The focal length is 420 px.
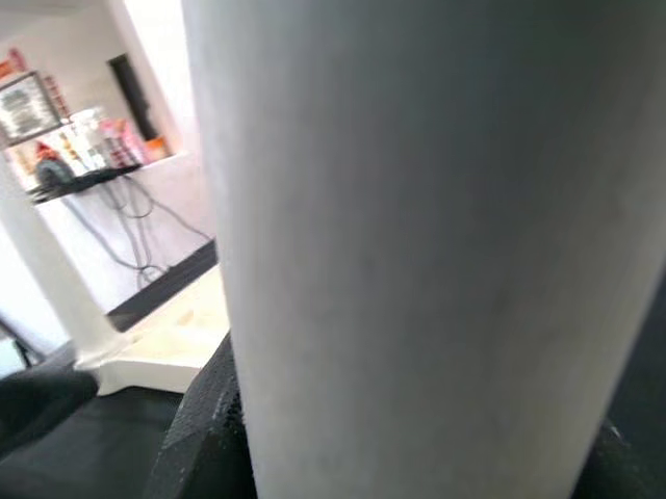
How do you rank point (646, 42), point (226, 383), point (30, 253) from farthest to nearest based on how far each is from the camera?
point (30, 253) > point (226, 383) > point (646, 42)

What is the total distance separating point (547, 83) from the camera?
0.038 m

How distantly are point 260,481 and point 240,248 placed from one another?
3.9 centimetres

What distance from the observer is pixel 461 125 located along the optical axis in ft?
0.129

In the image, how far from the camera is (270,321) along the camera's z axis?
54mm

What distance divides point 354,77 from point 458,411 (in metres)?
0.041

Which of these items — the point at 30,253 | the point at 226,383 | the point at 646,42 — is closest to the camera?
the point at 646,42

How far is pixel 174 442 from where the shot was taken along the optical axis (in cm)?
6.2

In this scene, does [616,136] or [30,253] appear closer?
[616,136]

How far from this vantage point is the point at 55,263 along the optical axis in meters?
0.401

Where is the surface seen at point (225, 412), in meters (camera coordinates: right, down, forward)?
(-0.016, 0.025, 0.063)

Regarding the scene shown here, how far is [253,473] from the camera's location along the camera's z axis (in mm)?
67

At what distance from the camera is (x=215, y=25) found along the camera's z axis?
4.4 cm

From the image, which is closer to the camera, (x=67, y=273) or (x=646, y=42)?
(x=646, y=42)

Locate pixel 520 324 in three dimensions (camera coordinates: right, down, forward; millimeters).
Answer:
(21, 9, 47)

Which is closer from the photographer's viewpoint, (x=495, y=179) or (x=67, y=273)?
(x=495, y=179)

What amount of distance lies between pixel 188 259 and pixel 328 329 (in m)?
0.728

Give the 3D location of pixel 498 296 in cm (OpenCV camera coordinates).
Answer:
(1.8, 0.6, 4.6)

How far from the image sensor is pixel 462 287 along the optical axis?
46mm

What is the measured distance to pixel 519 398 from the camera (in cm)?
5.2

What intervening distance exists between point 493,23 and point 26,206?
464 millimetres

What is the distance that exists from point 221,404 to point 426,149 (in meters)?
0.049

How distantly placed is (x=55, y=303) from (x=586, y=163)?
470 mm
